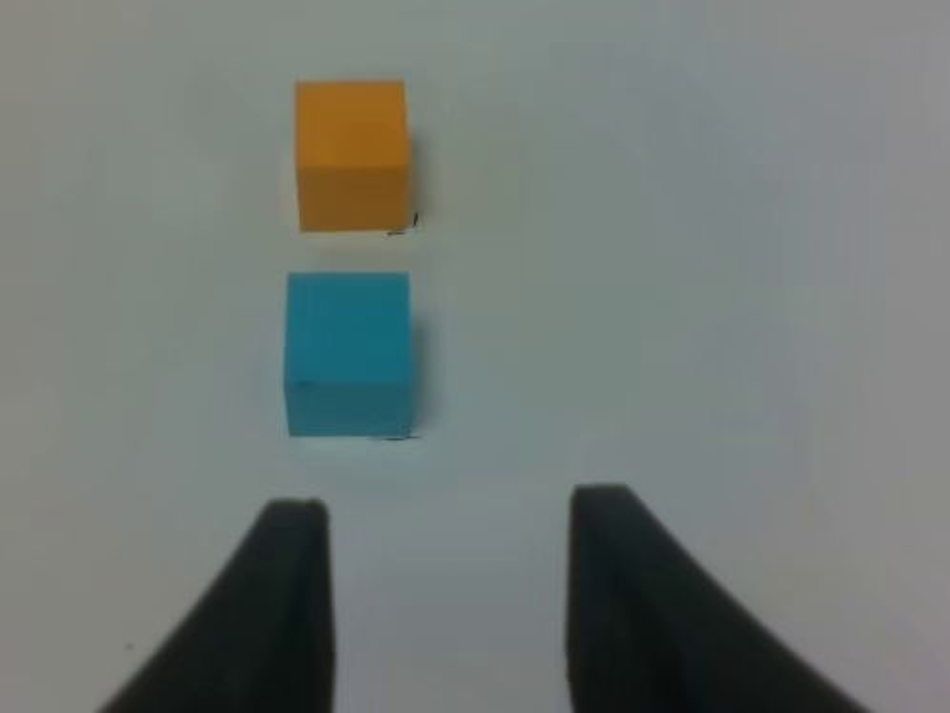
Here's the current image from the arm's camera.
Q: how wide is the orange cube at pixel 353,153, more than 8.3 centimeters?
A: no
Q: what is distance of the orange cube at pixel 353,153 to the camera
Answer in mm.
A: 411 millimeters
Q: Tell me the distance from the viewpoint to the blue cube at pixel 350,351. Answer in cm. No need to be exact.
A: 37 centimeters
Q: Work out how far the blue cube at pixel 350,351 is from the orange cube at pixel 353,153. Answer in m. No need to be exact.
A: 0.08 meters
